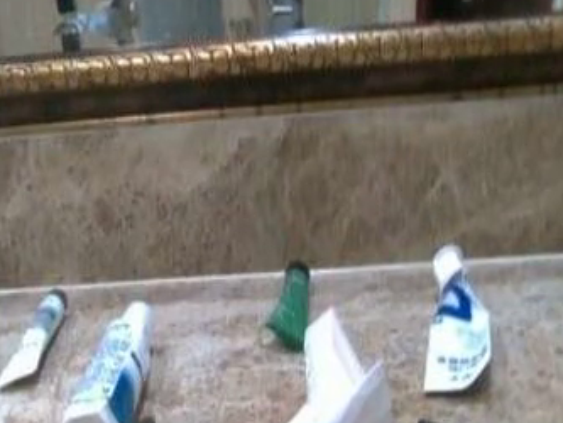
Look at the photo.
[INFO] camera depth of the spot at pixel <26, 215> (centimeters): 56.0
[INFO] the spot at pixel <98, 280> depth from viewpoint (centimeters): 57.4
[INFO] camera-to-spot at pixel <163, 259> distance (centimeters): 57.1
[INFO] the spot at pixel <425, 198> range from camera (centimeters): 56.6
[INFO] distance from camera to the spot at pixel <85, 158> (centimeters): 55.1
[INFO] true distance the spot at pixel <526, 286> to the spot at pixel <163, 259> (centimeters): 35.6
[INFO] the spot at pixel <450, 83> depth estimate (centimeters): 54.6
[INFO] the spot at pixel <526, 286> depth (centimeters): 52.1
